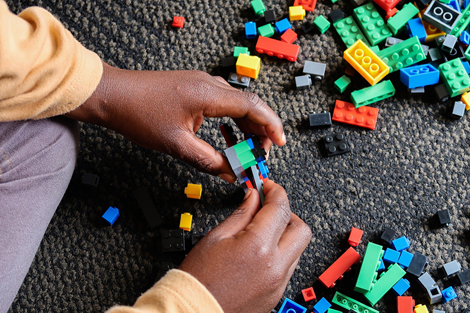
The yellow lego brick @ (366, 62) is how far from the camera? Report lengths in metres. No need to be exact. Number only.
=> 0.40
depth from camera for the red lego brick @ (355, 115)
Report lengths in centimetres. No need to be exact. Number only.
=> 41
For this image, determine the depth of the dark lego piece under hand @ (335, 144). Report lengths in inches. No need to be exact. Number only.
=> 16
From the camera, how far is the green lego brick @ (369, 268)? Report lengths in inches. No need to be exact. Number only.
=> 15
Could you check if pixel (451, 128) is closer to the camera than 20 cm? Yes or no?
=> no
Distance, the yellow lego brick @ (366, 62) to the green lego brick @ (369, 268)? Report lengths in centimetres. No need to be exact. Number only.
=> 14
